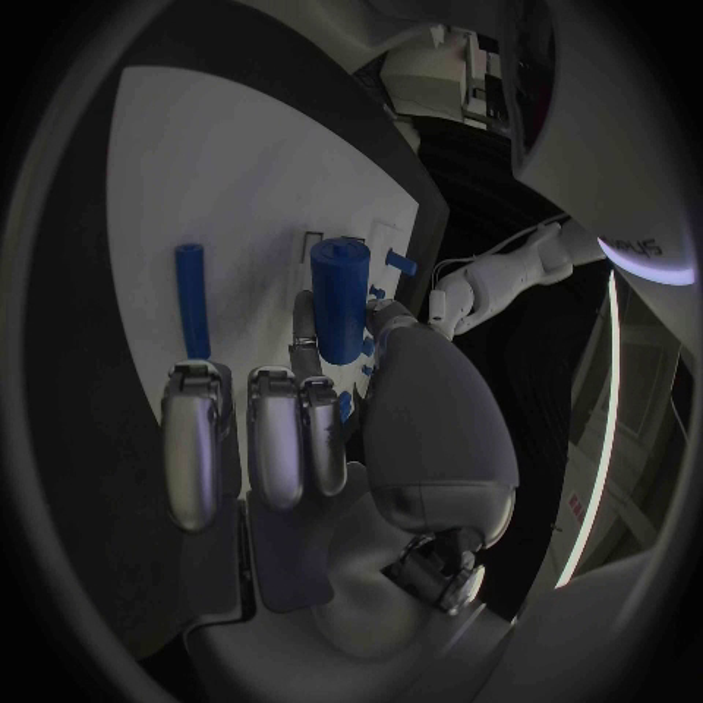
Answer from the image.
line length the spot at x=237, y=239 to the spot at x=296, y=150 (cm): 6
the spot at x=237, y=239 camera depth (cm): 10
distance from camera to the spot at x=296, y=150 (cm): 10
